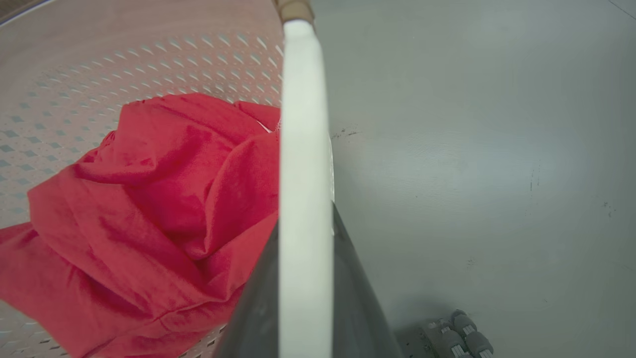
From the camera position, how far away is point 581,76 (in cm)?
27.6

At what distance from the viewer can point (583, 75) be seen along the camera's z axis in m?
0.275

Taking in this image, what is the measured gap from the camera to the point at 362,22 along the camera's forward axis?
13.11 inches

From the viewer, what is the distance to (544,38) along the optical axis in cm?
29.7

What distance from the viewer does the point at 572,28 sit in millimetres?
274

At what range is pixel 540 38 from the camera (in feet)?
0.981
